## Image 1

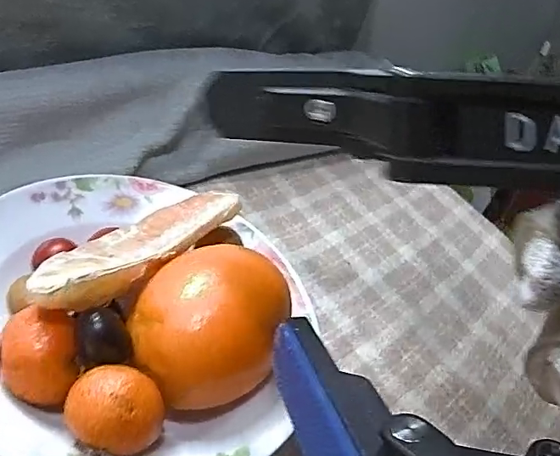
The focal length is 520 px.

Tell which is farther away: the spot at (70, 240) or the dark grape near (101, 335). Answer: spot at (70, 240)
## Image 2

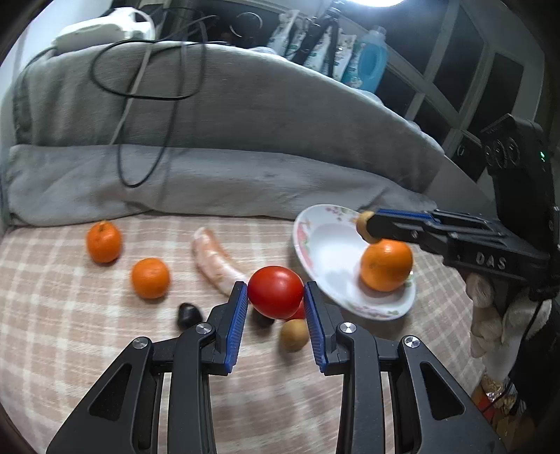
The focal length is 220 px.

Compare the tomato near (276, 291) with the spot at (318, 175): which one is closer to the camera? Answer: tomato near (276, 291)
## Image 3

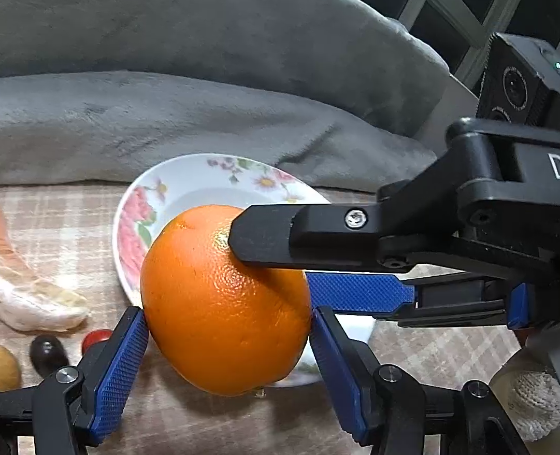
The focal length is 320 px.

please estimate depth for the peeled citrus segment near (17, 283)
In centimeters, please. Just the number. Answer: 11.6
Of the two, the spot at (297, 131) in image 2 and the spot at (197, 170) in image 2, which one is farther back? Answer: spot at (297, 131) in image 2
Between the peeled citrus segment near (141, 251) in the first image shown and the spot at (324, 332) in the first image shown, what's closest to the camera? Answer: peeled citrus segment near (141, 251) in the first image shown
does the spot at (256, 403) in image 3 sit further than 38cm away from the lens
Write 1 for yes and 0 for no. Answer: 0
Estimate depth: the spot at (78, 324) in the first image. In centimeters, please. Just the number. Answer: 18.6
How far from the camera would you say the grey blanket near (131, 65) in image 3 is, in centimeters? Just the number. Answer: 20.7
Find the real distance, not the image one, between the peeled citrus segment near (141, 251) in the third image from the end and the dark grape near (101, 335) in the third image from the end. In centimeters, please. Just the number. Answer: 3.9
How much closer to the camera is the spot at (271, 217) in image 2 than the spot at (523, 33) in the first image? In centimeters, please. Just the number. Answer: 53.3
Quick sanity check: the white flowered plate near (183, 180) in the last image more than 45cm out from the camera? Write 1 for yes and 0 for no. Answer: 0
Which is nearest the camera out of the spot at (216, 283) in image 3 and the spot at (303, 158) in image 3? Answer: spot at (216, 283) in image 3
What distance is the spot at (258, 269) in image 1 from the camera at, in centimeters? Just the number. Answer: 21.0
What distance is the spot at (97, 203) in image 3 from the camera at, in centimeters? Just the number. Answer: 20.1
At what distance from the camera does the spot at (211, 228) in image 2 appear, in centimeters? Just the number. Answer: 24.3
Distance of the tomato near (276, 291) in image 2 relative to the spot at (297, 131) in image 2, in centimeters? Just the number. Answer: 23.1
